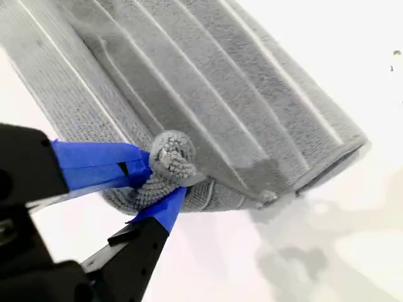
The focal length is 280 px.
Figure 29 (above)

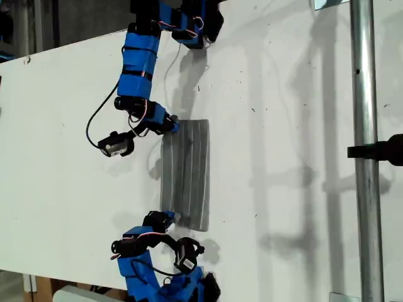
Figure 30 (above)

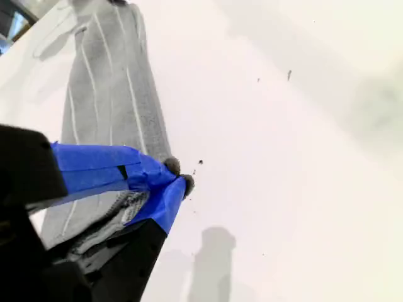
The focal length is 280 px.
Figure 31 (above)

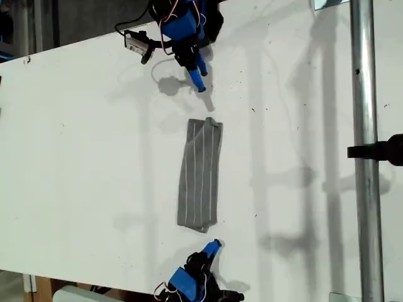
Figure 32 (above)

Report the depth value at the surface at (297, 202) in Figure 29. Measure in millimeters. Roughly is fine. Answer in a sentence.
From the lens, the surface at (297, 202) in Figure 29 is about 199 millimetres away.
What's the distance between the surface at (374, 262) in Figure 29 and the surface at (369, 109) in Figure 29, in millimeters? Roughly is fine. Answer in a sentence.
The vector from the surface at (374, 262) in Figure 29 to the surface at (369, 109) in Figure 29 has a length of 92 millimetres.
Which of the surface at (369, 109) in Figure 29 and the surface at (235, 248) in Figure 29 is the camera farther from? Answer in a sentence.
Comparing the surface at (369, 109) in Figure 29 with the surface at (235, 248) in Figure 29, the object at greater depth is the surface at (235, 248) in Figure 29.
